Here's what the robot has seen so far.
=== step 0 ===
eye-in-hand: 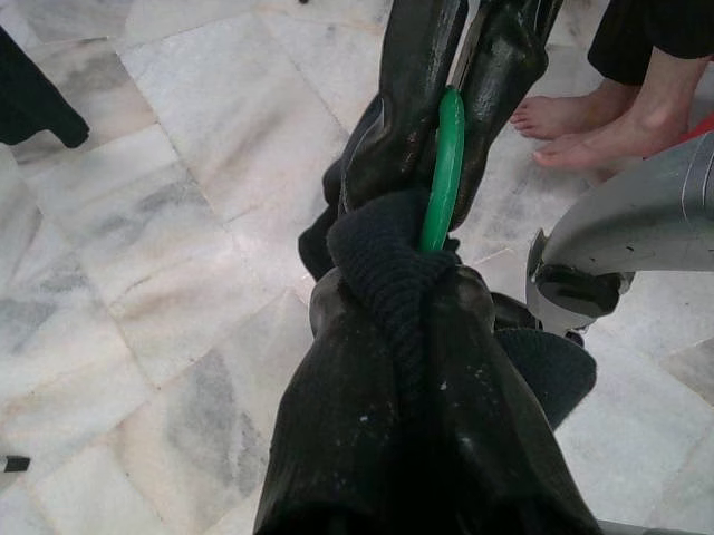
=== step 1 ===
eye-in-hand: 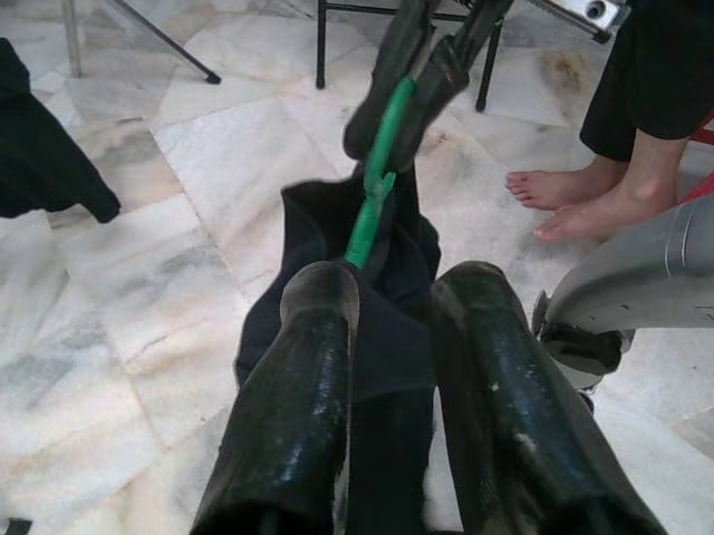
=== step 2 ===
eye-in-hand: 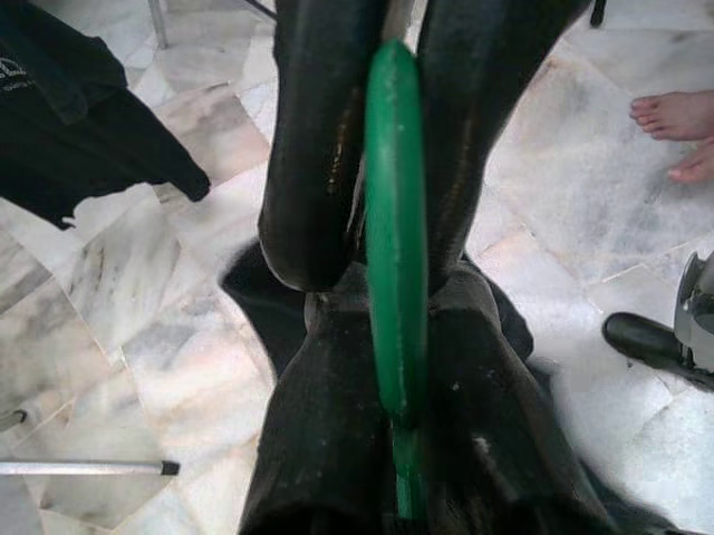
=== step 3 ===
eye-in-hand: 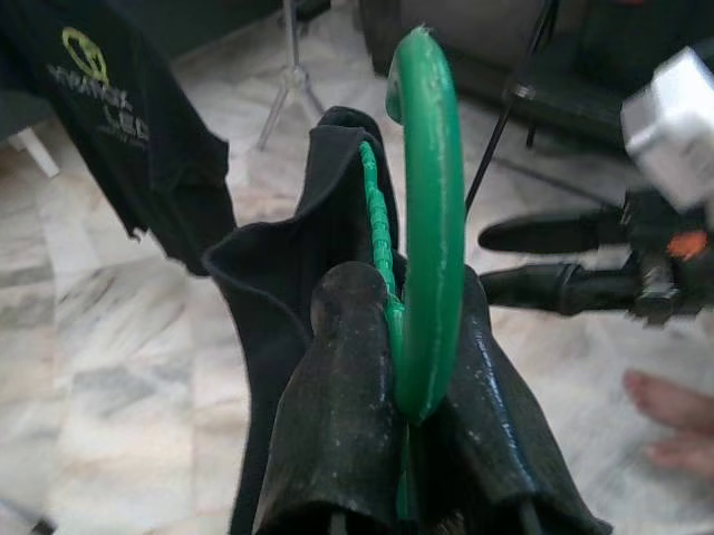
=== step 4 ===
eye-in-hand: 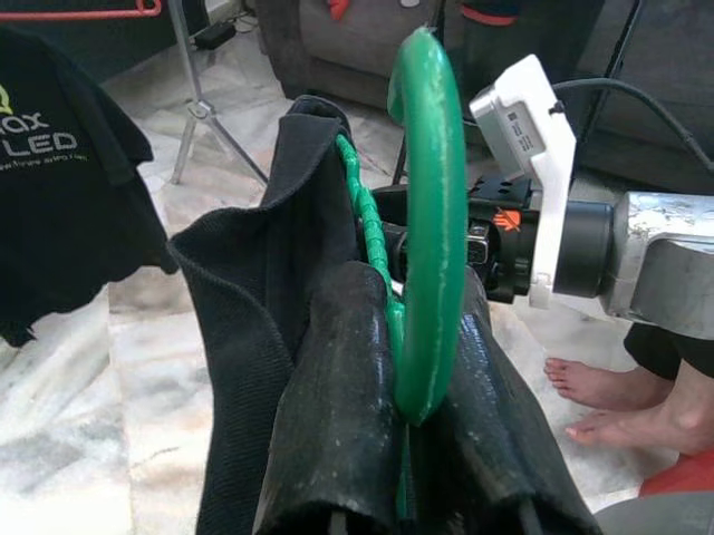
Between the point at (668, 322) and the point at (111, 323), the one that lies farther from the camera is the point at (111, 323).
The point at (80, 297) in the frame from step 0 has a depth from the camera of 0.835 m.
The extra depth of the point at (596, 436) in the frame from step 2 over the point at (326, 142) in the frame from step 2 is 0.602 m.
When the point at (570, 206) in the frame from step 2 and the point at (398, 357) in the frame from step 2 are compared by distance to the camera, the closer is the point at (398, 357) in the frame from step 2.
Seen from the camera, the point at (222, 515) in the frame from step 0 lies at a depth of 0.714 m.
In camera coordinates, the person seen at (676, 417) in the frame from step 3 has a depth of 0.816 m.
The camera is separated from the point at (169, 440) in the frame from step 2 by 0.879 m.
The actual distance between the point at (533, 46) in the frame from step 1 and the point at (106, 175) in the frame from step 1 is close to 1.093 m.
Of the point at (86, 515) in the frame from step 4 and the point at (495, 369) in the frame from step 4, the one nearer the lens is the point at (495, 369) in the frame from step 4.
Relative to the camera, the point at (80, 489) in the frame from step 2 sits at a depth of 0.906 m.
